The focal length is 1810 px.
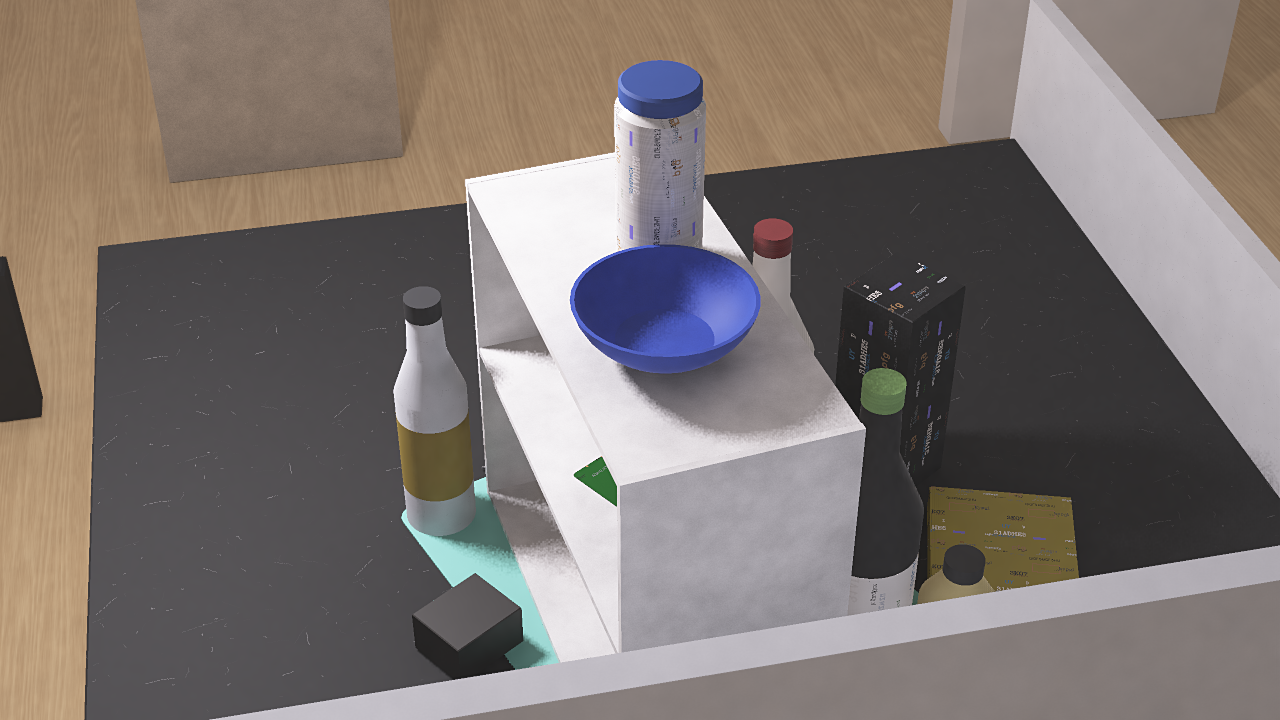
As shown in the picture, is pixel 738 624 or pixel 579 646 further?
pixel 579 646

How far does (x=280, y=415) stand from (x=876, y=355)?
1.841 ft

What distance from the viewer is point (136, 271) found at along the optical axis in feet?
6.109

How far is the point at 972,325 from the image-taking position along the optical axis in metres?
1.790

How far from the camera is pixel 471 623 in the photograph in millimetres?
1415

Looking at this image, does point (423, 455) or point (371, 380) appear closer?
point (423, 455)

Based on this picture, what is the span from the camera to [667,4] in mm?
3640

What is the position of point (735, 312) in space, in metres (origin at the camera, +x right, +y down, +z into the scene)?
(0.065, -0.032, 1.230)

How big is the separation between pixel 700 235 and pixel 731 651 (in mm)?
560

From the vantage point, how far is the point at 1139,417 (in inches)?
66.05

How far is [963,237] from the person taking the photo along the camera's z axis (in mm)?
1912

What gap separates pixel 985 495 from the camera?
1555mm

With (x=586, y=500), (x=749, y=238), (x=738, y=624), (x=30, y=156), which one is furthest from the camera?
(x=30, y=156)

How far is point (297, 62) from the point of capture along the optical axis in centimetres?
302.2

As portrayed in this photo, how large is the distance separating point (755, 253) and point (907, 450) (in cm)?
27.0

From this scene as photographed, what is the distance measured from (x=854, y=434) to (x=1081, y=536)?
472mm

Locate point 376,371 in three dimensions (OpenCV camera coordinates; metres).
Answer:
(-0.252, 0.011, 1.731)

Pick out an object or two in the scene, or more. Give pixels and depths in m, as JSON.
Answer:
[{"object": "bottle", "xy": [433, 423], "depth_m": 1.473}]
